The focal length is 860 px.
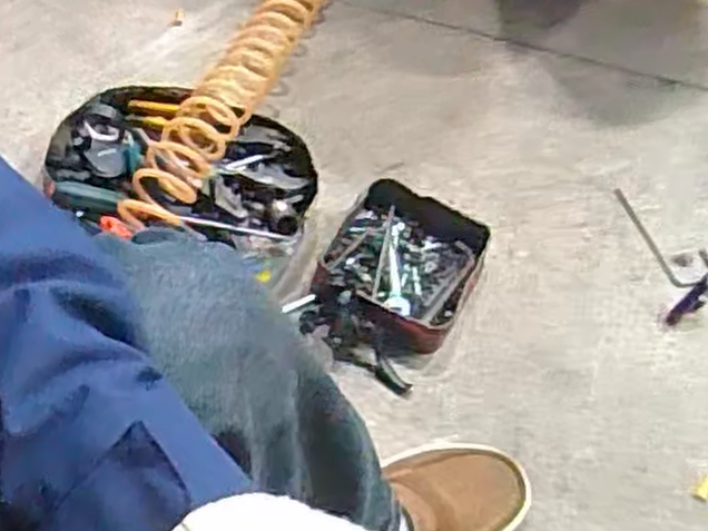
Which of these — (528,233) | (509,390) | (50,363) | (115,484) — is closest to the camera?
(115,484)

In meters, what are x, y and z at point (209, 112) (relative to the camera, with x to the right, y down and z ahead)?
(-0.168, -0.177, 0.975)

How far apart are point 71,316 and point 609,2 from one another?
1.129 m

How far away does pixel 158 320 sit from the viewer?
0.364 m

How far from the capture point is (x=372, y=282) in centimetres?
96.1

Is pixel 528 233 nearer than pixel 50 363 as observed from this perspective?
No

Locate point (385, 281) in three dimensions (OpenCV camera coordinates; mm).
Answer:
(29, 16, 969)

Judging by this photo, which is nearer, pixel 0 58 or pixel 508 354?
pixel 508 354

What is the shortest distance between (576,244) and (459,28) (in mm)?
363

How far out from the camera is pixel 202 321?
37.1 cm

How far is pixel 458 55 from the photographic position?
1191mm

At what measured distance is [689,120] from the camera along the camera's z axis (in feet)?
3.773

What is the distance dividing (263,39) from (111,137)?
238 millimetres

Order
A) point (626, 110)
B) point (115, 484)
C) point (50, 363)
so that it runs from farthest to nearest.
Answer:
point (626, 110)
point (50, 363)
point (115, 484)

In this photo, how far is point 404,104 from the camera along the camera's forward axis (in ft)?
3.699

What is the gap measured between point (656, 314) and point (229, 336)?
2.400 feet

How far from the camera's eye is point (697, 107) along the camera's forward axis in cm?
116.4

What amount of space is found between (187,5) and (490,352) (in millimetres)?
629

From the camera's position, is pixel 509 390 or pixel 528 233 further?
pixel 528 233

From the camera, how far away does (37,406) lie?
0.268m

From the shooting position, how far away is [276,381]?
1.390 ft

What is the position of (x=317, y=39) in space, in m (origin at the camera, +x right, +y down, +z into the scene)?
(-0.053, -0.308, 1.170)

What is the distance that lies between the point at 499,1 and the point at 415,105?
0.233 meters
